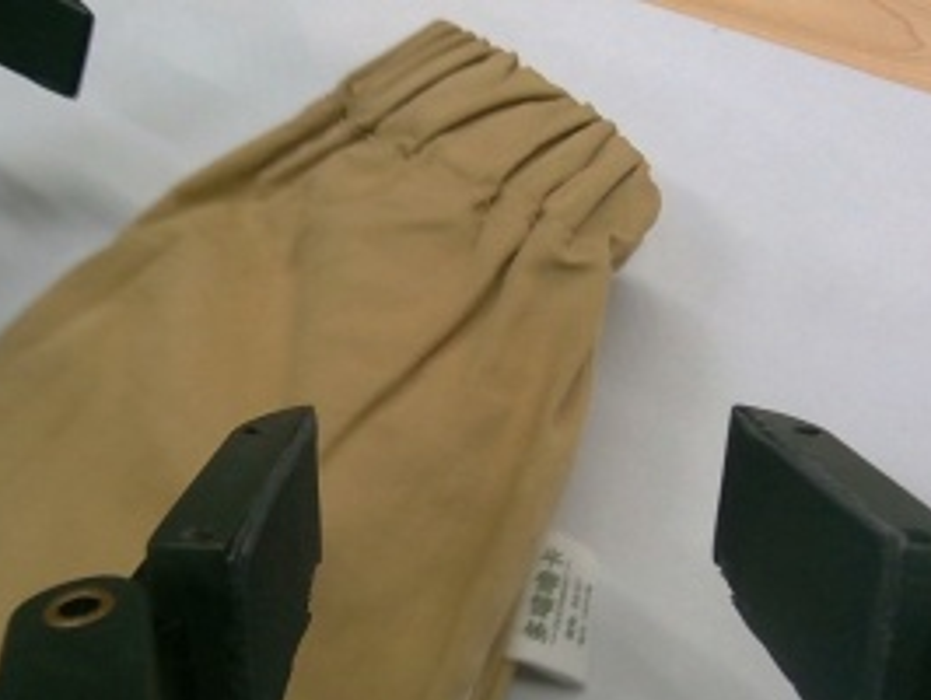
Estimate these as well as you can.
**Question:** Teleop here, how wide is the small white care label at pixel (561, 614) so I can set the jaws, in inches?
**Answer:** About 0.5 inches

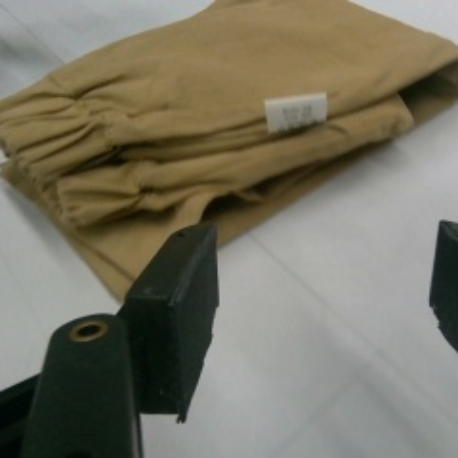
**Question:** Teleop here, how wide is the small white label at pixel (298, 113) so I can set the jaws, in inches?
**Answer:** About 0.6 inches

